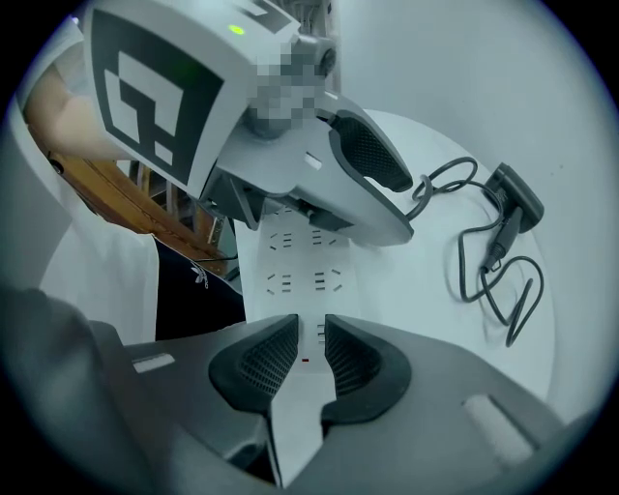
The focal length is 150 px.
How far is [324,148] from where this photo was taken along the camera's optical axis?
8.2cm

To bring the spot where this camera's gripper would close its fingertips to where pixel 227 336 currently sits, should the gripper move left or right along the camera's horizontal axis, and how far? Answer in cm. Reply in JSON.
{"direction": "left", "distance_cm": 3.1}

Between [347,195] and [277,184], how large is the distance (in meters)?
0.044

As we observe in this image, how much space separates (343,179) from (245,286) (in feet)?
0.485

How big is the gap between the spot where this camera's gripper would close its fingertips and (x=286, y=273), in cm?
3.4

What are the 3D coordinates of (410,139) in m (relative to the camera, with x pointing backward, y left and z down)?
(-0.250, -0.224, -0.237)

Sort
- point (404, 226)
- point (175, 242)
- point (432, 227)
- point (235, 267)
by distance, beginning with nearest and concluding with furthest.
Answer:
point (404, 226), point (432, 227), point (175, 242), point (235, 267)

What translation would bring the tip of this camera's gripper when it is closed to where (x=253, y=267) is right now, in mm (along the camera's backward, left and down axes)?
(-56, 60, -26)

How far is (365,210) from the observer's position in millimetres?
93

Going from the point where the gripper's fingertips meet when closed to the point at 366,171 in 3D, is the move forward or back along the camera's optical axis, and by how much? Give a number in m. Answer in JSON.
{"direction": "forward", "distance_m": 0.025}

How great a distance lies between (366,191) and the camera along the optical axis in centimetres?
9.3

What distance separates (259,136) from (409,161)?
26.7 centimetres

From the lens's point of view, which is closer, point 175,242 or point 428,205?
point 428,205

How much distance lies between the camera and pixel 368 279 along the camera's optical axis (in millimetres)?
144

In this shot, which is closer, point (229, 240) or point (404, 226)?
point (404, 226)

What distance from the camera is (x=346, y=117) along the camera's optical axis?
96 mm

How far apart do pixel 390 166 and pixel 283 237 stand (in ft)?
0.398

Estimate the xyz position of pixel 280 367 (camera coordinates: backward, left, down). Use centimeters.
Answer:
(-6.9, 1.8, 7.2)

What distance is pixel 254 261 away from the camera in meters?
0.165

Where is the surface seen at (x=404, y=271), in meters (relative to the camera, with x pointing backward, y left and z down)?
(-0.142, -0.102, 0.029)

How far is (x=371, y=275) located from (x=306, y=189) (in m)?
0.114

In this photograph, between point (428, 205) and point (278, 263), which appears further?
point (428, 205)

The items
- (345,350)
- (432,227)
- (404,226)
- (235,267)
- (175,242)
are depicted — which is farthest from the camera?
(235,267)

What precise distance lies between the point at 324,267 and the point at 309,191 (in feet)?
0.196

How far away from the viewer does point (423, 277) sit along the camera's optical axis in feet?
0.444

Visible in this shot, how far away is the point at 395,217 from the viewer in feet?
0.332

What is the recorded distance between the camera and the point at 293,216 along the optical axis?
5.33 inches
